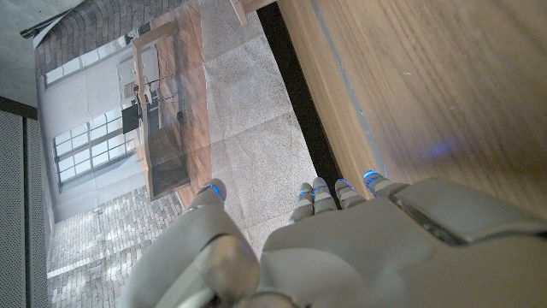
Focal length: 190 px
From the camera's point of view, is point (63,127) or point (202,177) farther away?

Point (63,127)

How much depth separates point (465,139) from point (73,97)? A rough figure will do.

Approx. 51 cm

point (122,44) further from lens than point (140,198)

Yes

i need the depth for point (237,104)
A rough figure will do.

Approx. 51 cm

